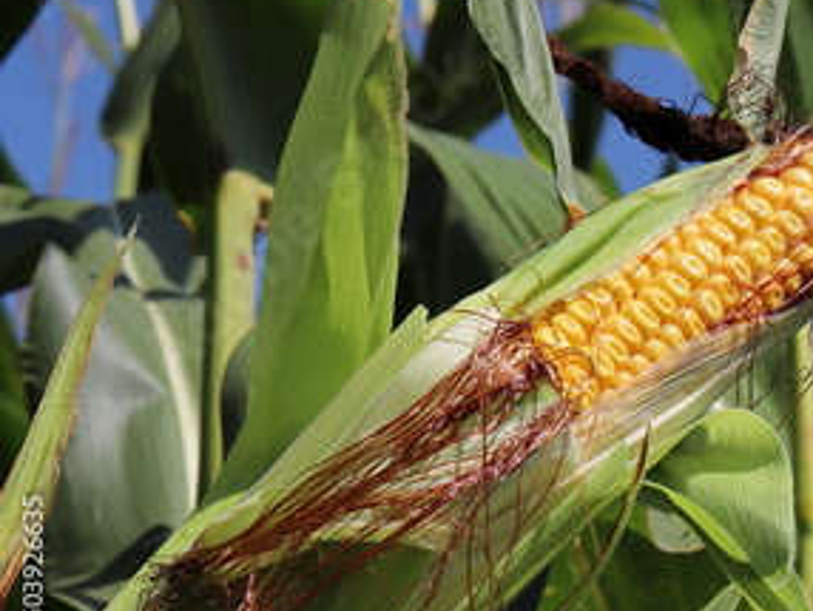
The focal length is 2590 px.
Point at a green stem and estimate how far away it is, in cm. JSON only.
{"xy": [228, 299], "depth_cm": 107.1}
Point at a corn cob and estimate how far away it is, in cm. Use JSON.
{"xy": [729, 262], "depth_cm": 80.6}
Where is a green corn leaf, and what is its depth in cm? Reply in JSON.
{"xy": [751, 530], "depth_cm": 82.1}
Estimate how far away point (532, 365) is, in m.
0.78
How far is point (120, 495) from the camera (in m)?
1.11
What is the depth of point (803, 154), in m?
0.84
